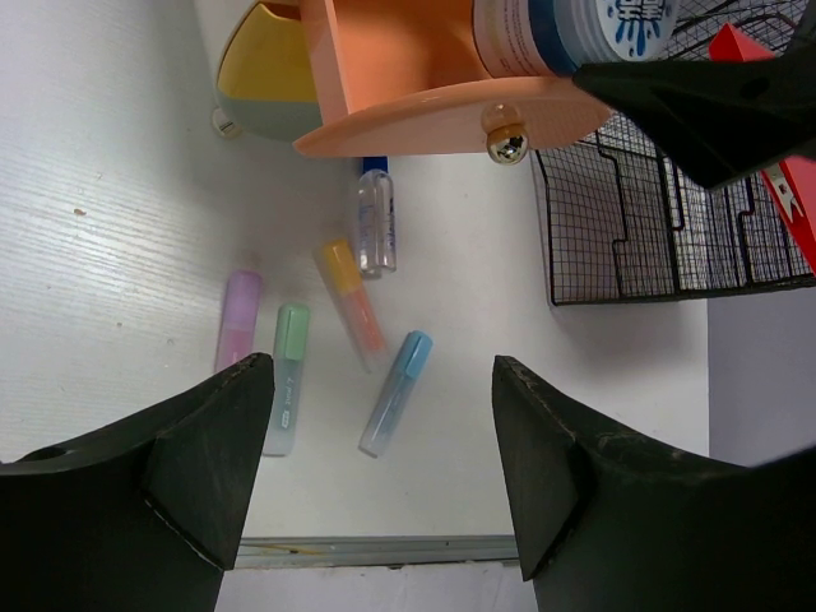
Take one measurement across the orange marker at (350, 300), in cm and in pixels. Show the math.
Physical span ≈ 11.7 cm
Opposite edges: (329, 242), (376, 368)
Span in the image = √((376 - 329)² + (368 - 242)²) = 134 px
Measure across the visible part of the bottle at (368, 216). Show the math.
Physical span ≈ 3.3 cm
Opposite edges: (355, 217), (392, 216)
Span in the image = √((392 - 355)² + (217 - 216)²) = 37 px
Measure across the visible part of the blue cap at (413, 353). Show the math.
Physical span ≈ 4.2 cm
Opposite edges: (404, 373), (424, 333)
Span in the image = √((424 - 404)² + (373 - 333)²) = 45 px
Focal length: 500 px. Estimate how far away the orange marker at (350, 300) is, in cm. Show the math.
Distance from the camera = focal length × physical span / span in the image = 500 × 11.7 / 134 = 43.7 cm
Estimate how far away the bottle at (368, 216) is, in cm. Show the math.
Distance from the camera = focal length × physical span / span in the image = 500 × 3.3 / 37 = 44.6 cm
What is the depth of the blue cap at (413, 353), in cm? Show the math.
Distance from the camera = focal length × physical span / span in the image = 500 × 4.2 / 45 = 46.7 cm
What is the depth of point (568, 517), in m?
0.081
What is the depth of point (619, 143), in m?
0.700
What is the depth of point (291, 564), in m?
0.386
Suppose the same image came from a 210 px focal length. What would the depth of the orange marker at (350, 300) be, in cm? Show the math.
Distance from the camera = focal length × physical span / span in the image = 210 × 11.7 / 134 = 18.3 cm
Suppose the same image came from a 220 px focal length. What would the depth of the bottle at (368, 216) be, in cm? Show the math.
Distance from the camera = focal length × physical span / span in the image = 220 × 3.3 / 37 = 19.6 cm
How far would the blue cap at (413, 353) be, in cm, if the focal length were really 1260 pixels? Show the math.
Distance from the camera = focal length × physical span / span in the image = 1260 × 4.2 / 45 = 117.6 cm
